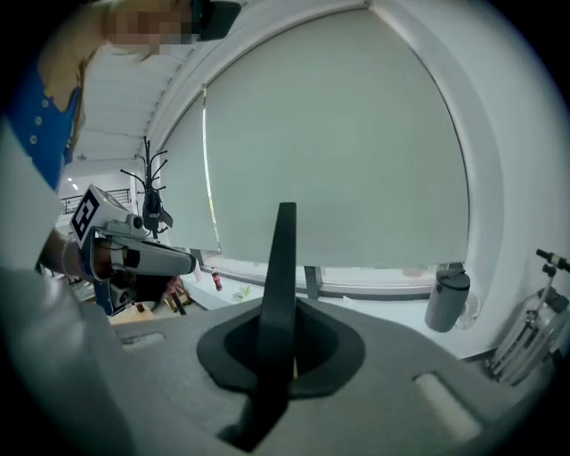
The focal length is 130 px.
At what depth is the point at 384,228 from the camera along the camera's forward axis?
58.6 cm

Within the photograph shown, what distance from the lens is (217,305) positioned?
1.127m

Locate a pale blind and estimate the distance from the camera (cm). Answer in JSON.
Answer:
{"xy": [329, 150], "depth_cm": 64.5}

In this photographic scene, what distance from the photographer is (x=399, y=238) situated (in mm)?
555

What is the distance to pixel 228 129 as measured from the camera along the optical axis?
0.943 metres

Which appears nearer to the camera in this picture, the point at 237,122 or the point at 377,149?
the point at 377,149

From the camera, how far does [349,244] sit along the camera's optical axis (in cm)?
68.2

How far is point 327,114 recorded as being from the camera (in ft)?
1.977

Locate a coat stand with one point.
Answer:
(149, 187)

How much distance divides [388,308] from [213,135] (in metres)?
1.933

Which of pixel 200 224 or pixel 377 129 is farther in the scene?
pixel 200 224

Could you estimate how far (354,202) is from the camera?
2.092 feet

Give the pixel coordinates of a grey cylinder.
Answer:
(447, 301)

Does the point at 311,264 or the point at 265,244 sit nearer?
the point at 311,264

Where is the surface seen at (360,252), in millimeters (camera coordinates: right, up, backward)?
(408, -138, -661)

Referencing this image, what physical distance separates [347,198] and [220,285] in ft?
4.398

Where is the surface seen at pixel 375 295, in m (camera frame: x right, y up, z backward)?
(0.593, -0.446, -0.724)

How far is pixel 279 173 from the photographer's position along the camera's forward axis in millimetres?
806

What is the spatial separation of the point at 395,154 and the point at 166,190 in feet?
9.398

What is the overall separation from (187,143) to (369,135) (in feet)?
6.137
